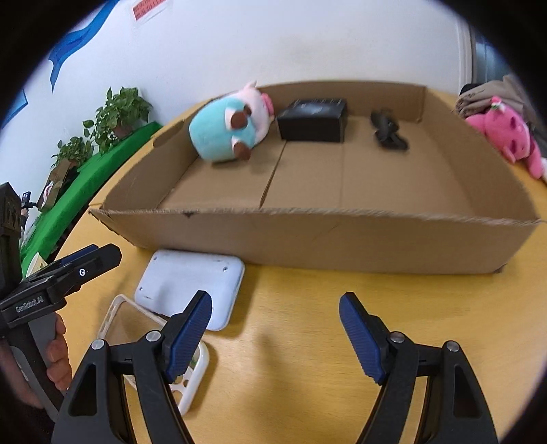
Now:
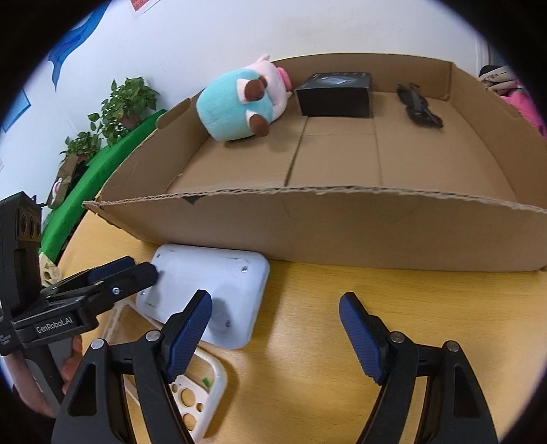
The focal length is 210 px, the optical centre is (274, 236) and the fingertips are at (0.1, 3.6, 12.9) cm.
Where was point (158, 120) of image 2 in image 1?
[153, 138]
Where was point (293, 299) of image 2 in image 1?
[264, 294]
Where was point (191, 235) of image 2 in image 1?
[181, 242]
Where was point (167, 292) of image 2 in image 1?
[162, 288]
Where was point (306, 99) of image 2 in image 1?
[285, 127]
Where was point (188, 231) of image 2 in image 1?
[181, 239]
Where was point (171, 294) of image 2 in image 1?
[165, 290]
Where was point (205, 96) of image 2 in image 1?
[197, 121]
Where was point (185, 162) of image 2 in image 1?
[176, 179]
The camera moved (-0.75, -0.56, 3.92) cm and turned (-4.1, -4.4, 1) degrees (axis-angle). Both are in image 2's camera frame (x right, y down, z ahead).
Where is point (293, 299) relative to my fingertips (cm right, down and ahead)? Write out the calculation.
Same point in image 1: (264, 294)
Lens distortion: small
Without the rotation = (264, 294) rotated by (4.1, 4.4, -1) degrees = (281, 278)
Shift in y = 278 − 299 = -21 px
Pixels from centre = 278 − 236 = 42 px
Depth = (focal length × move down − pixels from centre × move ahead) / shift = (210 × (-0.56) − 42 × 3.92) / (-21) = (-117.6 − 164.64) / (-21) = -282.24 / (-21) = 13.4 cm
Right of the camera ≈ 1.3 cm
Down from the camera ≈ 4.2 cm
Offset = (right, down, depth) − fingertips = (1.3, 4.2, 13.4) − (0.1, 3.6, 12.9) = (1.2, 0.6, 0.5) cm
Between the fingers? yes
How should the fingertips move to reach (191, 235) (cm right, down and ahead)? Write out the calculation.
Same point in image 1: (181, 242)
Lens distortion: too large to triangulate
Depth by eye ≈ 13.2 cm
Right of the camera ≈ -5.5 cm
Down from the camera ≈ -0.1 cm
Offset = (right, down, depth) − fingertips = (-5.5, -0.1, 13.2) − (0.1, 3.6, 12.9) = (-5.6, -3.7, 0.3) cm
Between the fingers? no
